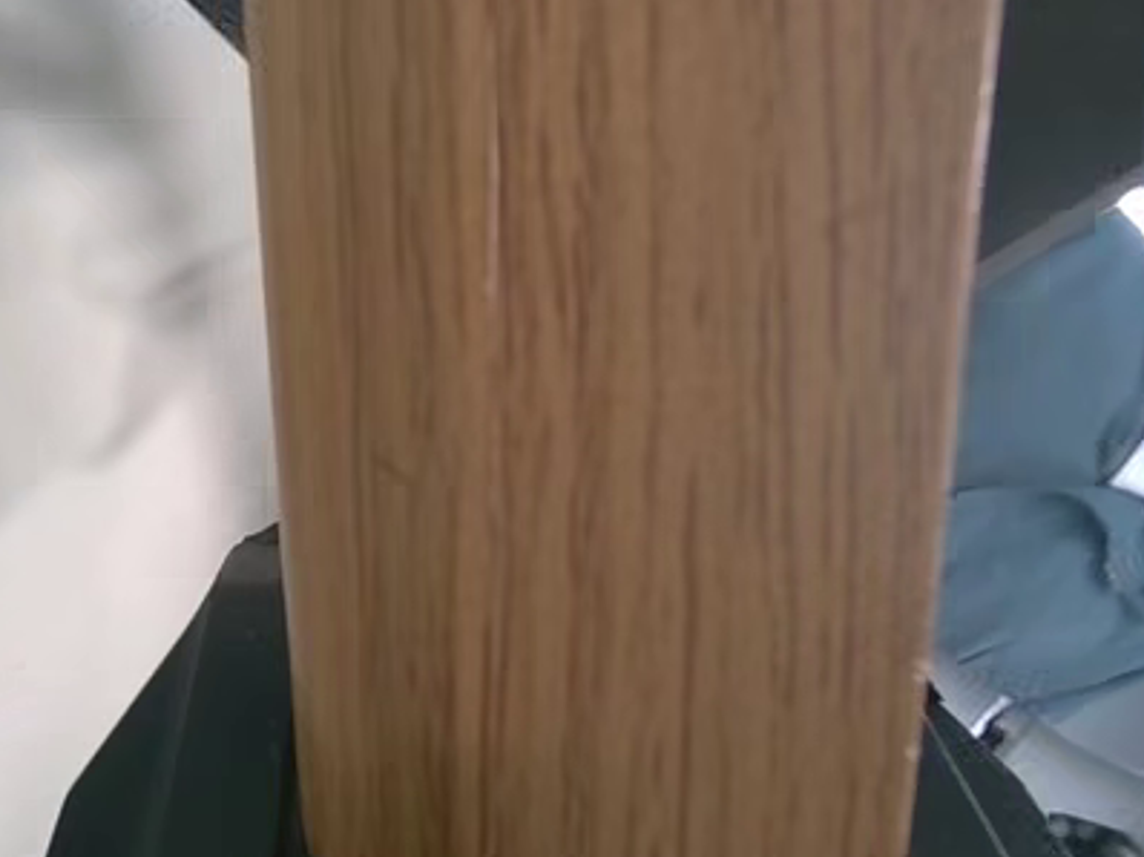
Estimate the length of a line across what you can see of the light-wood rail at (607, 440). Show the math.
Real span ~ 3.1 cm
Opposite edges: (283, 440), (952, 440)
Apparent span = 952 - 283 = 669 px
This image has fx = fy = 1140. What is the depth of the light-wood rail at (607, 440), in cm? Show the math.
Distance = focal length * real span / apparent span = 1140 * 3.1 / 669 = 5.3 cm
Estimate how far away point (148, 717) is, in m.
0.069
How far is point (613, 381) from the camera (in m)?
0.050
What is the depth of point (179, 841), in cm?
5.8
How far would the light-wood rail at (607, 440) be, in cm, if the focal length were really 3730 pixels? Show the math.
Distance = focal length * real span / apparent span = 3730 * 3.1 / 669 = 17.3 cm
